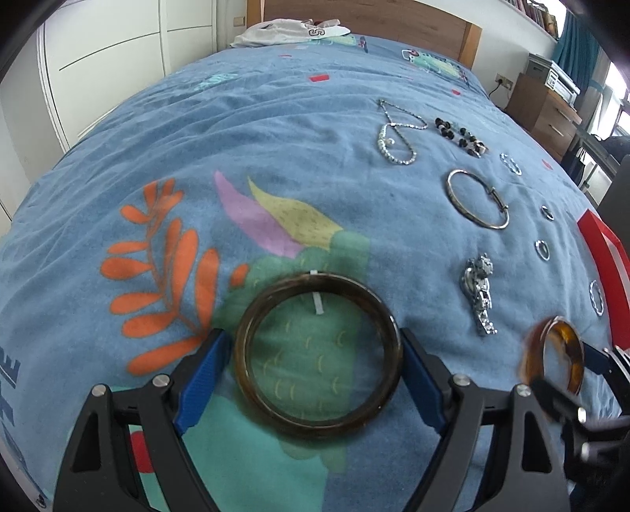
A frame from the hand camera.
How far into the scene is pixel <211, 395>, counting from the camera? Round it. Say it as you would aloud.

nine centimetres

depth from camera for pixel <211, 334>
Round it. Say it as you would aloud.

ten centimetres

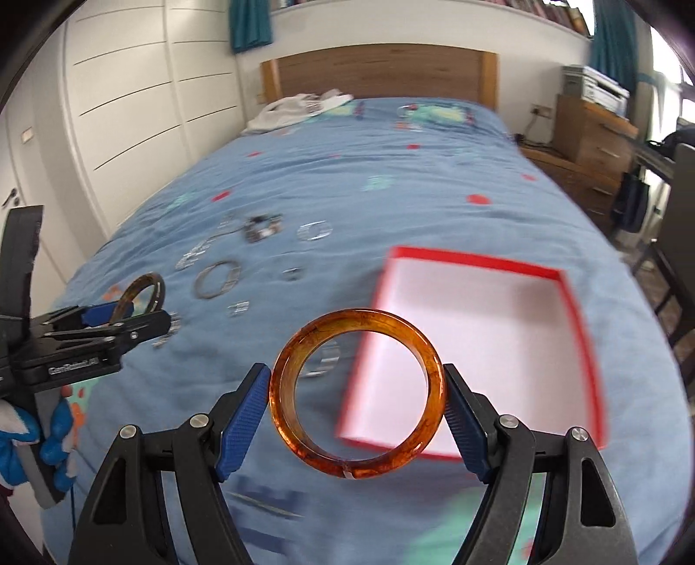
How far into the scene is pixel <433, 339>, counting from the camera? Round it. Say it as you would aloud.

twenty-five centimetres

depth from camera for pixel <458, 119>
Round it. Say it as you would aloud.

one hundred centimetres

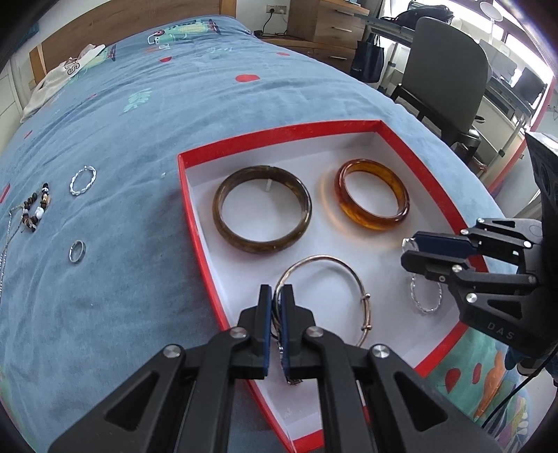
How far into the scene is pixel <379, 261>, counting from the camera? Round it. Say it as you would aloud.

fifteen centimetres

depth from camera for pixel <194, 172>
Round it. Say it as you would aloud.

fifteen centimetres

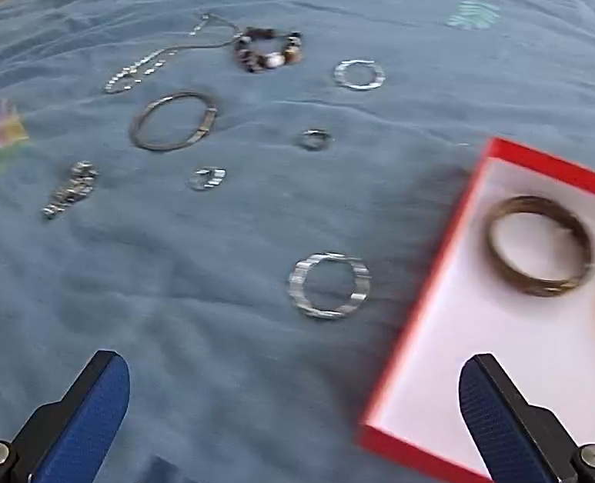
How far into the scene is pixel <312, 18>, counting from the camera? Round it. Say it as you would aloud.

forty-five centimetres

depth from camera for pixel <211, 337>
Round it. Say it as you would aloud.

twenty-four centimetres

